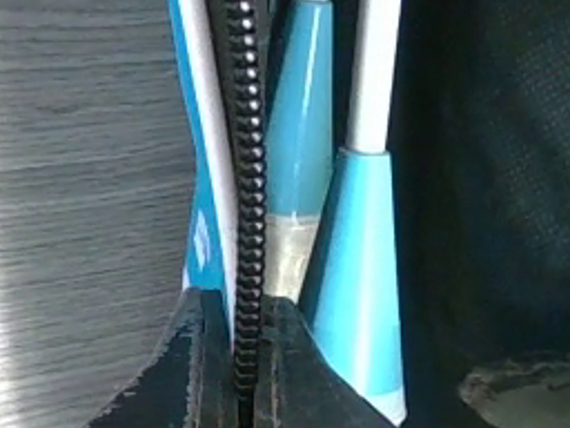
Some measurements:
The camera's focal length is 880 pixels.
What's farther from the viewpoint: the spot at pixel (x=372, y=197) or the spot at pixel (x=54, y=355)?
the spot at pixel (x=54, y=355)
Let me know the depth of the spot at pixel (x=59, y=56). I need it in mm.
221 millimeters
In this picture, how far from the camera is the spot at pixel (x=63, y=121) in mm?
227 millimeters
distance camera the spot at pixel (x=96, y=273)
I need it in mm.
243 millimeters
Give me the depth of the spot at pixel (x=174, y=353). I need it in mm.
111 millimeters
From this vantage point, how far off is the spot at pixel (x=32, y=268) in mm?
234 millimeters
